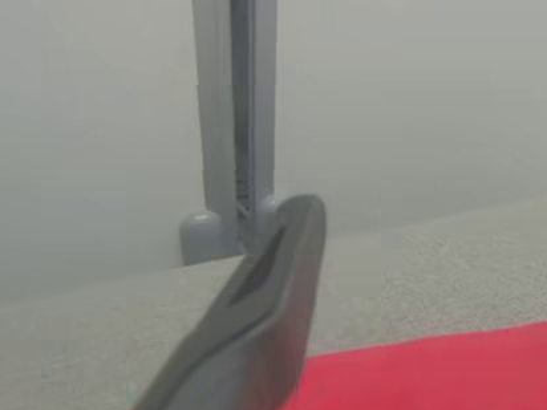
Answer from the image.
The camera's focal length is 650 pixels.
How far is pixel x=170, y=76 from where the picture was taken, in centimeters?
Looks like 58.8 centimeters.
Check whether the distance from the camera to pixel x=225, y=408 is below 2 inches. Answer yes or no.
No
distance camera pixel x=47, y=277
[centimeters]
I'd say 65.0 centimeters.
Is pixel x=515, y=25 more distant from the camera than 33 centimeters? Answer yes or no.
Yes
